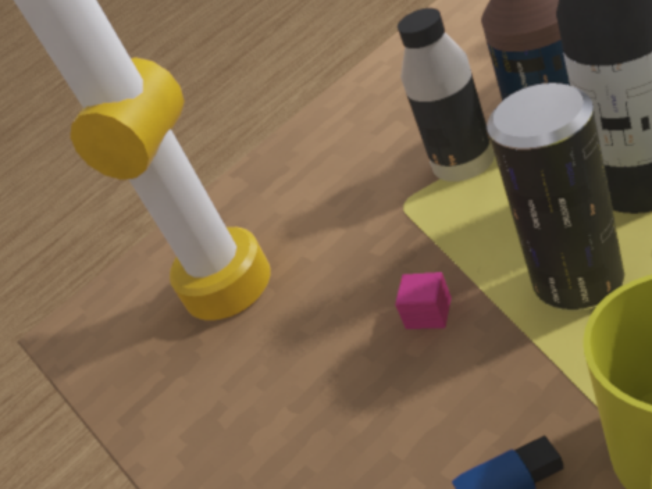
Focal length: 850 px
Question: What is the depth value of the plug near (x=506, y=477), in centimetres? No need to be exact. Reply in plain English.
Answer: About 44 cm.

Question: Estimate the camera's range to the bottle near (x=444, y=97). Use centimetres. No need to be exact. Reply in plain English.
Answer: The bottle near (x=444, y=97) sits about 60 cm away.

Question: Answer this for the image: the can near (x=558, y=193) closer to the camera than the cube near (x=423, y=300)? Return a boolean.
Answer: true

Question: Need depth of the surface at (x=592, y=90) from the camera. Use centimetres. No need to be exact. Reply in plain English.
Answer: Estimated at 52 cm.

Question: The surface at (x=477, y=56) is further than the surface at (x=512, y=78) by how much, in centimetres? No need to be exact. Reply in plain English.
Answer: It's 15 cm deeper.

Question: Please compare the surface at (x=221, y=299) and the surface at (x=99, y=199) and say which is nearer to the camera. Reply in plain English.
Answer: The closer one is the surface at (x=221, y=299).

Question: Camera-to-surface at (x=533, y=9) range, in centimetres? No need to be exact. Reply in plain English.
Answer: That's 59 cm.

